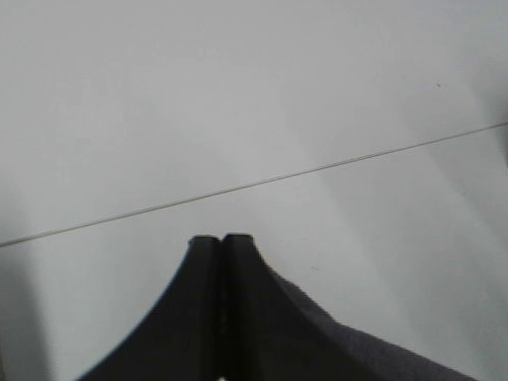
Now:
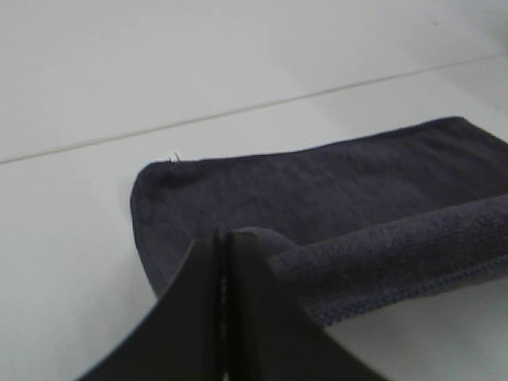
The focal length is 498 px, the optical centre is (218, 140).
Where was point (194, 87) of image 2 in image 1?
[225, 154]
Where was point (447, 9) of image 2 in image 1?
[454, 65]
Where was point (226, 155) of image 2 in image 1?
[243, 229]
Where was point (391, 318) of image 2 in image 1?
hidden
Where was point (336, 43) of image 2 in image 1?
[347, 105]
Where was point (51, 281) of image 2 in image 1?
[122, 333]
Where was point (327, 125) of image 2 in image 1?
[323, 203]
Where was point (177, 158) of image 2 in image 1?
[208, 230]
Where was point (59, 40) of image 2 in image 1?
[119, 91]
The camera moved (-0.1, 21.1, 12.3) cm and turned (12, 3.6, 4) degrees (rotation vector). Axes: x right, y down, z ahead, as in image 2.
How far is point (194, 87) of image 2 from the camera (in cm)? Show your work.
Same point in image 1: (225, 154)
Lens distortion: small
Without the rotation = (225, 154) rotated by (-12, -3.6, -4) degrees = (198, 261)
Shift in y = 261 - 87 = 174 px
Pixels from centre = 261 - 140 = 121 px
Depth = (focal length * move down - pixels from centre * move ahead) / shift = (498 * 21.1 - 121 * 12.3) / 174 = (10507.8 - 1488.3) / 174 = 9019.5 / 174 = 51.8 cm
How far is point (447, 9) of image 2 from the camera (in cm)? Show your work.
Same point in image 1: (454, 65)
Lens distortion: small
Without the rotation = (454, 65) rotated by (-12, -3.6, -4) degrees = (412, 156)
Shift in y = 156 - 9 = 147 px
Pixels from centre = 156 - 140 = 16 px
Depth = (focal length * move down - pixels from centre * move ahead) / shift = (498 * 21.1 - 16 * 12.3) / 147 = (10507.8 - 196.8) / 147 = 10311 / 147 = 70.1 cm
